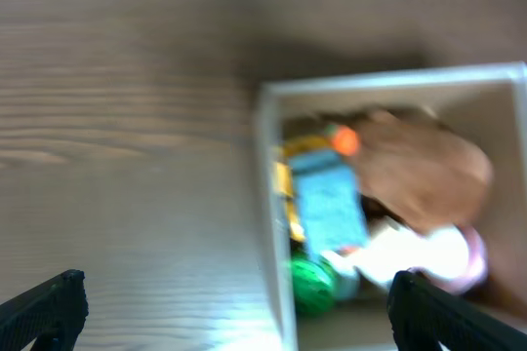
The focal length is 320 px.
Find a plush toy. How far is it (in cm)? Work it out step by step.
Pixel: (424, 171)
Edge pixels: (360, 141), (479, 207)
Size in pixels = sqrt((479 - 360)^2 + (207 - 141)^2) = 136 px
Actual size ≈ 10.0 cm
Depth = focal length * actual size / size in pixels = 320 * 10.0 / 136 = 23.5 cm
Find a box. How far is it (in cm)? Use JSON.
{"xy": [480, 97], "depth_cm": 25.3}
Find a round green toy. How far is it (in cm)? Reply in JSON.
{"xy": [313, 277], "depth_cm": 27.4}
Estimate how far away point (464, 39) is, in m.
0.326
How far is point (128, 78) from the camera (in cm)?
31.4
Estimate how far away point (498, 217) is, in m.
0.249
